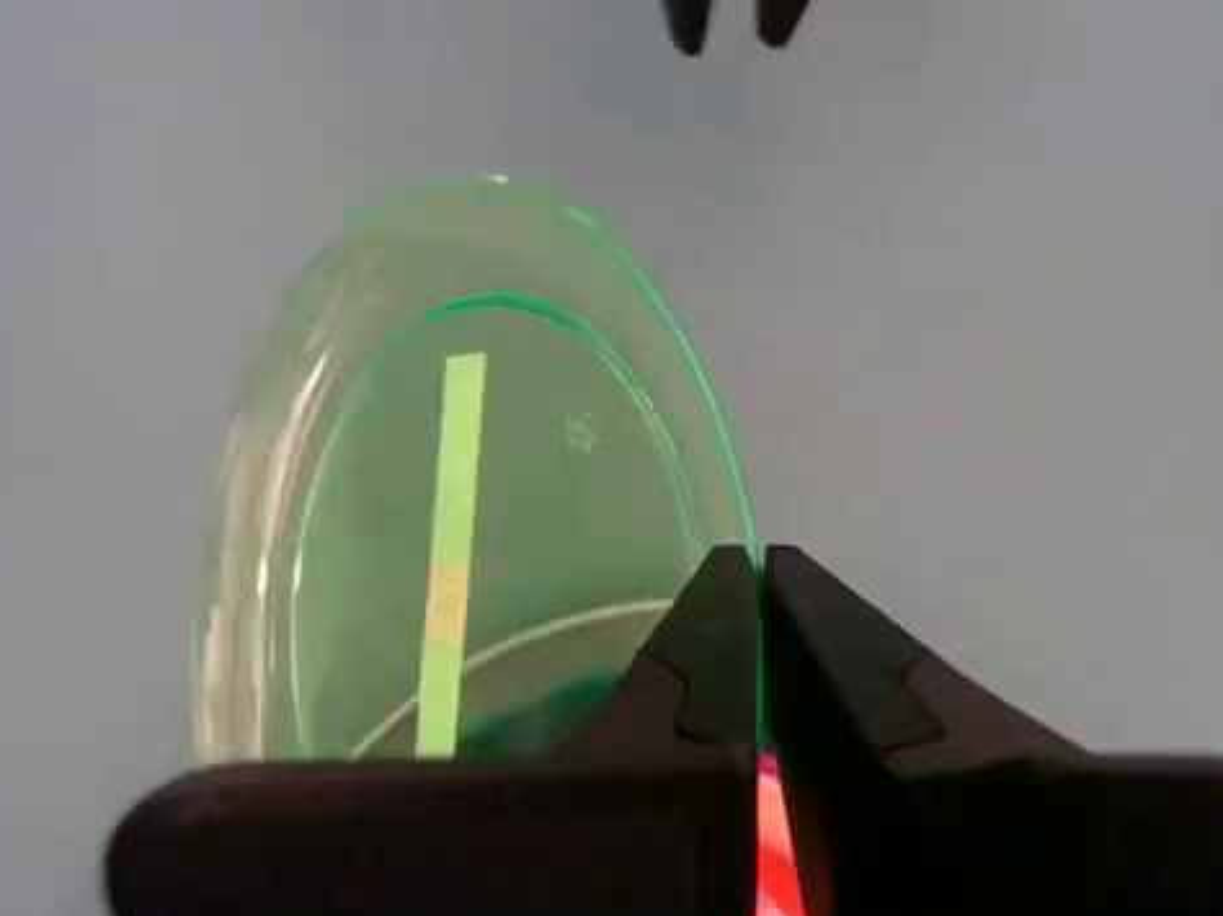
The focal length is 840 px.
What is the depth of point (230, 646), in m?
0.254
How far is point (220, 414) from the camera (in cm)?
25.5
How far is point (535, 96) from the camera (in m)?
0.260
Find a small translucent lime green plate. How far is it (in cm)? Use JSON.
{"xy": [481, 478], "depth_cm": 26.0}
